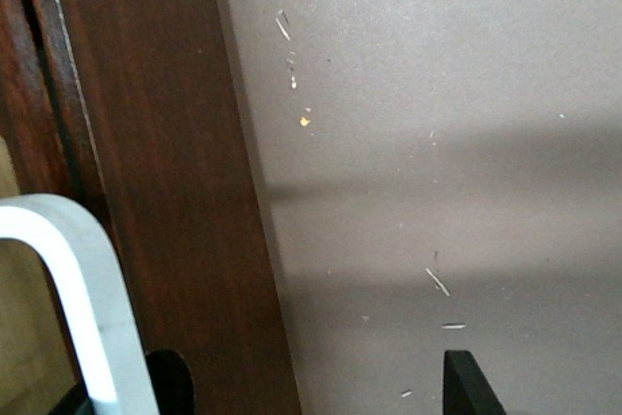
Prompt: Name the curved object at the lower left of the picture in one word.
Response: Handle

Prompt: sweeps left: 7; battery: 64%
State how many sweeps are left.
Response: 7 sweeps

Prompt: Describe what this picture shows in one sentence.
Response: A dark brown wooden panel and a curved white bar sit beside a plain grey surface scattered with small bits of debris.

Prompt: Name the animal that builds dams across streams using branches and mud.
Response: The beaver

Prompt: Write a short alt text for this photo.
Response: Brown wood beside a grey surface dotted with tiny scraps.

Prompt: Work out how far the white handle located at (89, 321) is from the camera's viewpoint. (in inches) Answer in JSON.
Response: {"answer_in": 4.5}

Prompt: What would it take, sideways and vertically, for the arm to point at the white handle located at (89, 321) (inches)? Answer in JSON. Use signs: + is right and down.
Response: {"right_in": -1.6, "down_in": -1.3}

